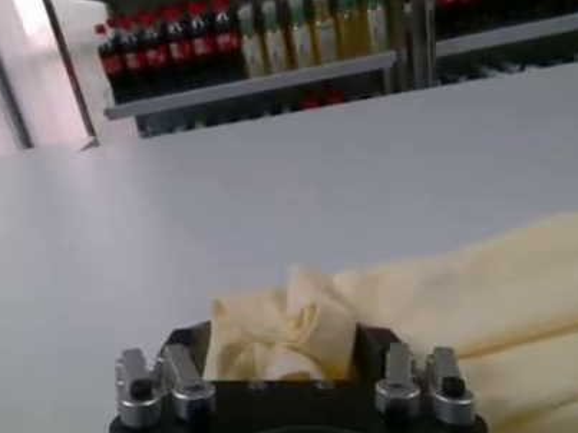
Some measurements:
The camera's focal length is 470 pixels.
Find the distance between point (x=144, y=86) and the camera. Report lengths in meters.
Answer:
Its depth is about 1.364 m.
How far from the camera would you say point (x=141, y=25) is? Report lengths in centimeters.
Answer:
Its depth is about 129.2 cm.
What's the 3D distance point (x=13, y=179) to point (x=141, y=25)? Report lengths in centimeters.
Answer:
About 83.1 cm.
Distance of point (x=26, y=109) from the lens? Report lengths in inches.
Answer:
It's about 82.4 in away.
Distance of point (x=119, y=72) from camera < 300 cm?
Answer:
Yep.
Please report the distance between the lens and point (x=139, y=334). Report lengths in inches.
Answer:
Roughly 11.5 in from the viewpoint.
